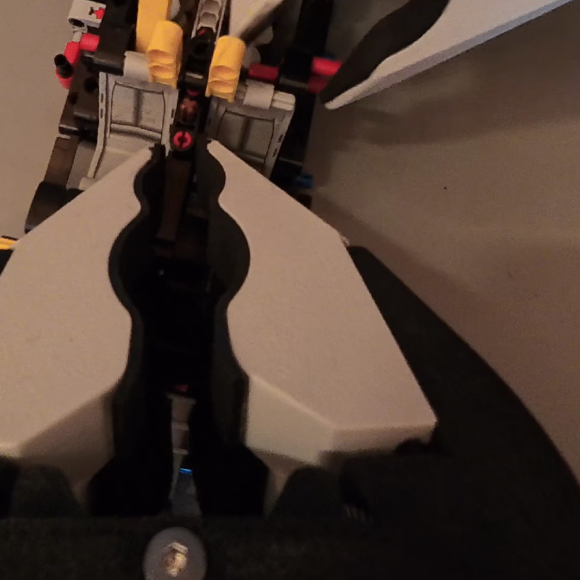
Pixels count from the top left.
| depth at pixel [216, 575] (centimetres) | 5.5 |
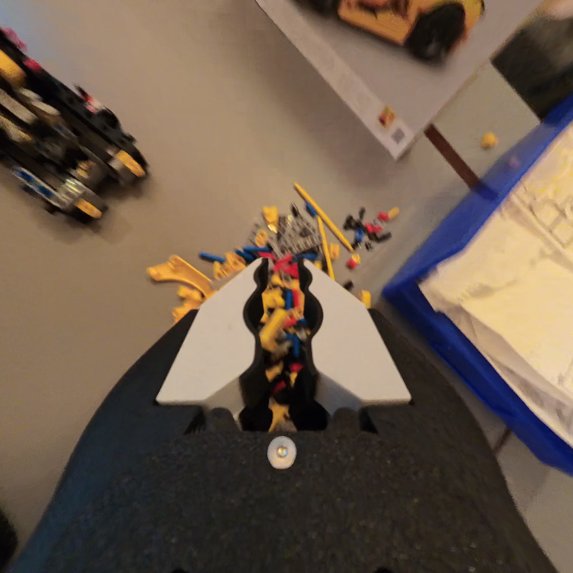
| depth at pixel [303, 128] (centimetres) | 25.9 |
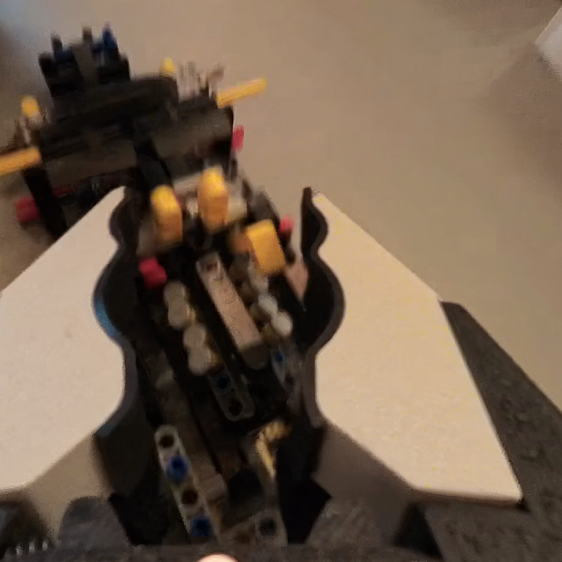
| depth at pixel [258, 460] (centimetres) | 15.4 |
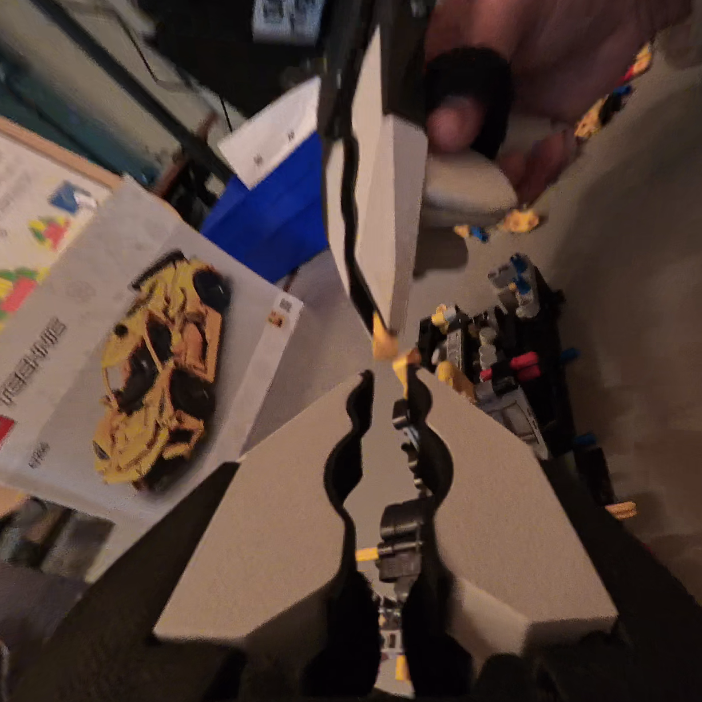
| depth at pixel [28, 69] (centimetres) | 416.5 |
